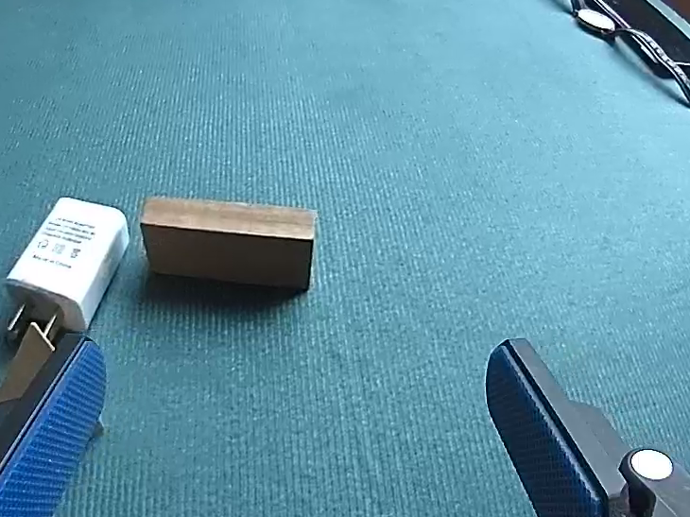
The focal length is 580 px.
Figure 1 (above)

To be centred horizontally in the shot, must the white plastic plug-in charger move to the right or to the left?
Right.

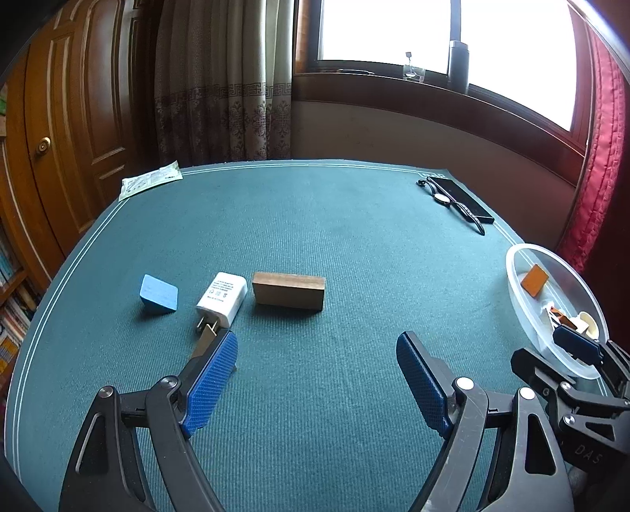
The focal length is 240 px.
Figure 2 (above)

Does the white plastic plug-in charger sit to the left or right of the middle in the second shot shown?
Left.

